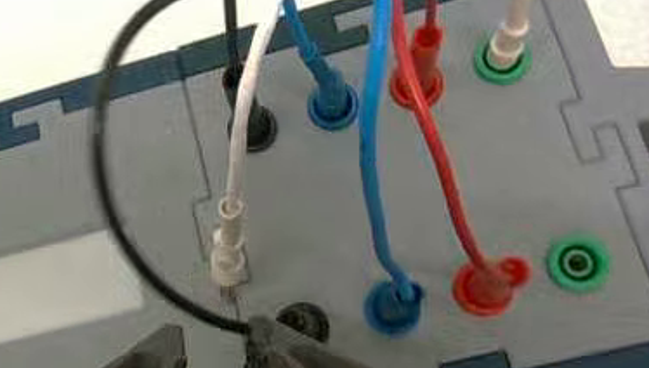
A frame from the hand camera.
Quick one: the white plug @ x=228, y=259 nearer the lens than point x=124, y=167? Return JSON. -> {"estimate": true}
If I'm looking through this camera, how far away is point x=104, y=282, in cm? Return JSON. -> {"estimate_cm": 19.8}
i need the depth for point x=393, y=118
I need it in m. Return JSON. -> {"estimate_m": 0.207}
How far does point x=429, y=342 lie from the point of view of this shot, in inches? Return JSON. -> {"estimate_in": 7.6}
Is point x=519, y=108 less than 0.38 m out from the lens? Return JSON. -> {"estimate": true}
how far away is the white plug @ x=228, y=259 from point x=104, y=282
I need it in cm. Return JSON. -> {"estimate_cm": 4.8}
